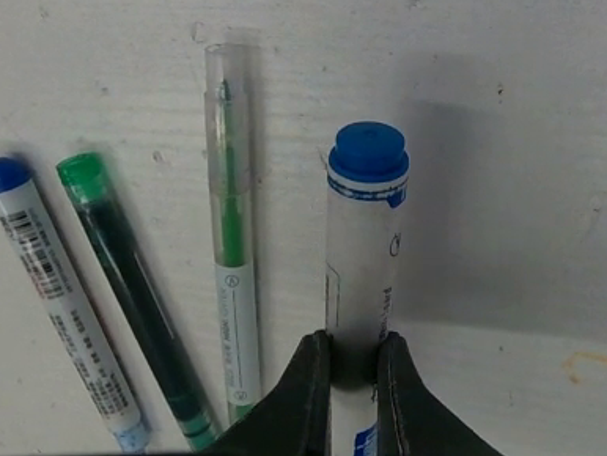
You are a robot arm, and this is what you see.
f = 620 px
Input: Tell me how far into the scene the point at [518, 47] sits, measured from the camera. Use a full sentence.
Output: From the lens, the point at [518, 47] is about 4.6 in away.
Input: Distance from the point at [518, 47] to the point at [198, 121]? Use a full sentence.
Output: The straight-line distance between the point at [198, 121] and the point at [518, 47] is 2.9 in.
Input: What's the distance to the point at [7, 247] from the camera position? Use a full sentence.
Output: Seen from the camera, the point at [7, 247] lies at a depth of 7.5 in.
Input: From the point at [181, 288], how far is the point at [120, 44]? Use a full sentence.
Output: The point at [181, 288] and the point at [120, 44] sit about 2.6 in from each other.
Input: how much deeper in the frame is the point at [181, 288] than the point at [120, 44]
Use a full sentence.
Output: The difference in camera distance, the point at [181, 288] minus the point at [120, 44], is 1.3 in.
Input: Report the depth value at the point at [507, 376]. Use a full sentence.
Output: The camera is separated from the point at [507, 376] by 6.2 in.
Input: the point at [198, 121] further than 4.6 in from cam
Answer yes or no.
Output: yes
Input: What's the camera depth reading for the point at [342, 244]? Use a full sentence.
Output: The point at [342, 244] has a depth from the camera of 4.6 in.
